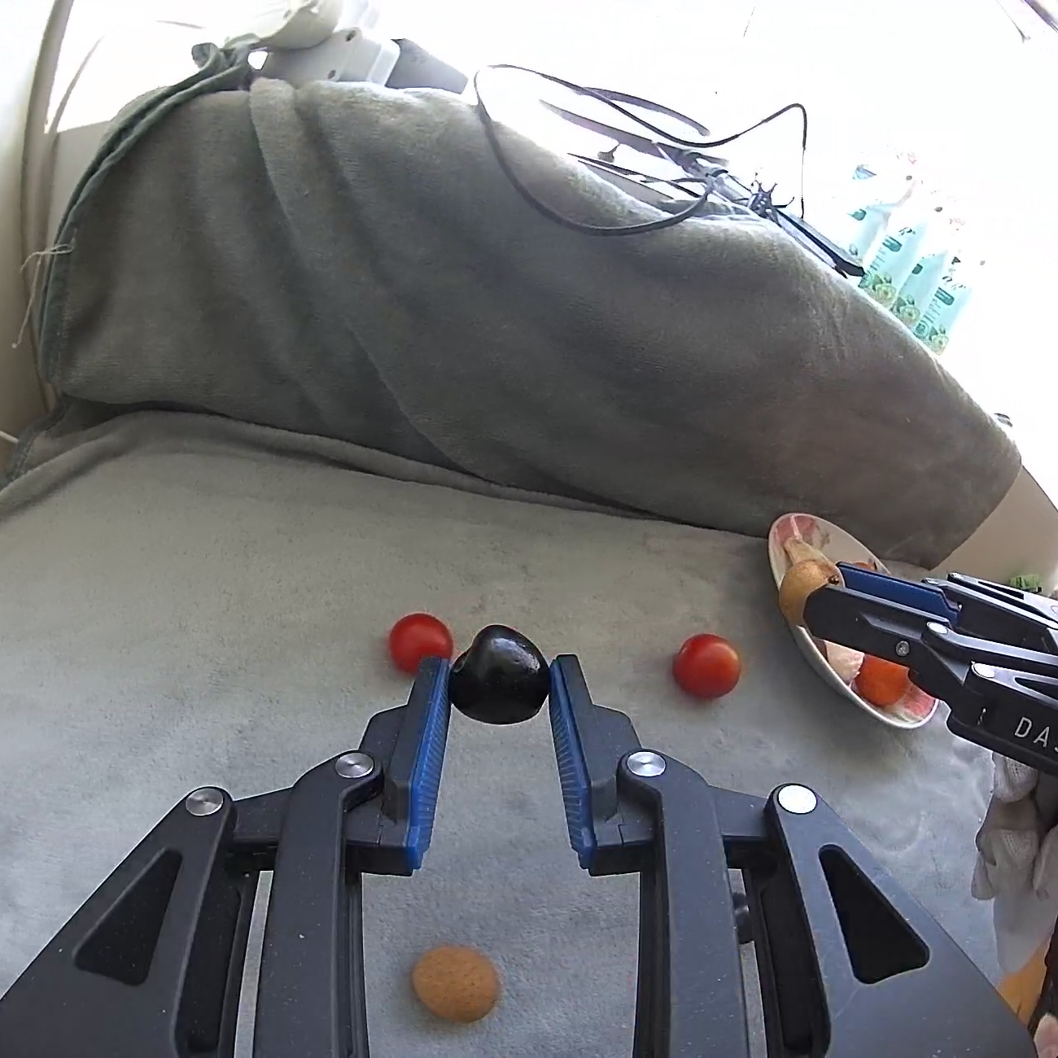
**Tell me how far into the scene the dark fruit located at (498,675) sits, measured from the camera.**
Around 111 millimetres.

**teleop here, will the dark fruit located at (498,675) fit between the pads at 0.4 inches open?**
No

